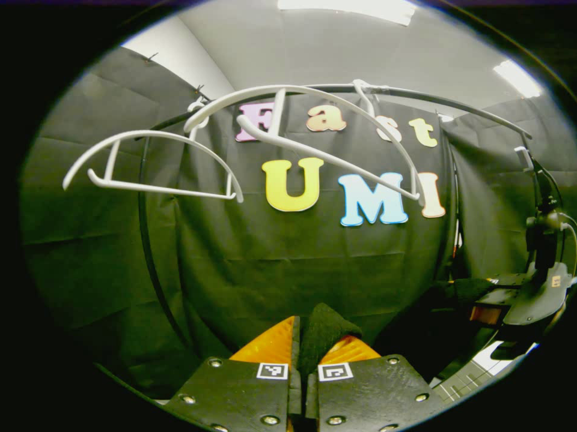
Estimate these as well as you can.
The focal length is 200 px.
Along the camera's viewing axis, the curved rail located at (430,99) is 210 millimetres out.
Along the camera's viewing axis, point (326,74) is 1865 millimetres out.
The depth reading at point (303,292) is 815 millimetres.
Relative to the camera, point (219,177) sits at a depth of 995 millimetres.
